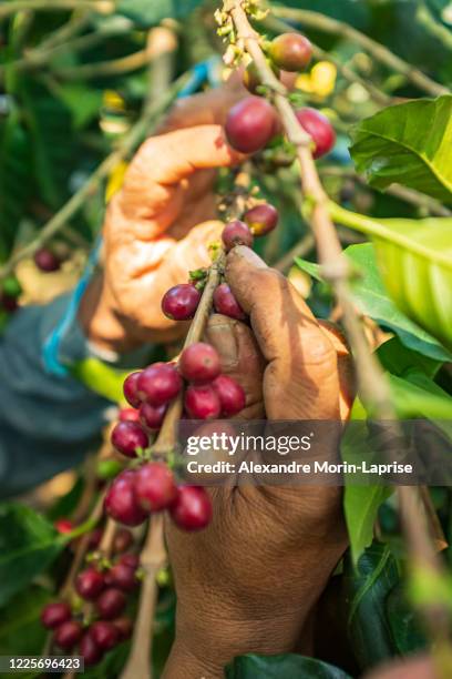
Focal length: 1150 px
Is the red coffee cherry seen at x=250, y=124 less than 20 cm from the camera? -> No.
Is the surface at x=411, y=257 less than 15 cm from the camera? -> No.
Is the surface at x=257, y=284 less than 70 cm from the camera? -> Yes.
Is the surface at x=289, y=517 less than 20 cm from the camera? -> No.
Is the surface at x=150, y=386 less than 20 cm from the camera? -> No.
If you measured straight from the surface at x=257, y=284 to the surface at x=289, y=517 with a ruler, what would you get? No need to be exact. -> Approximately 2 in.
